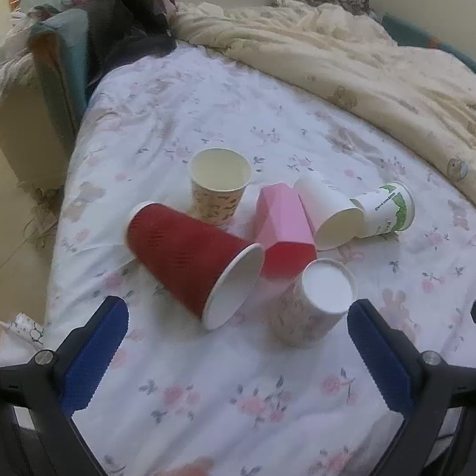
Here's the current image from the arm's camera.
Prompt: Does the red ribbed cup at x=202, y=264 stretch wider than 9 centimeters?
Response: no

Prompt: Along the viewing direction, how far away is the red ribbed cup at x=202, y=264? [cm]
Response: Roughly 20.4 centimeters from the viewpoint.

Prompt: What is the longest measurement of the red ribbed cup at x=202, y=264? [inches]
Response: Probably 5.3 inches.

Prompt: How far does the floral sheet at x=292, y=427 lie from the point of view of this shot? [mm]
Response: It's roughly 185 millimeters from the lens.

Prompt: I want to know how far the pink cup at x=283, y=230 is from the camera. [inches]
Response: The pink cup at x=283, y=230 sits about 10.0 inches away.

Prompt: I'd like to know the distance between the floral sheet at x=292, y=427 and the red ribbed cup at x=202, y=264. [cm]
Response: 16.6 centimeters or so.

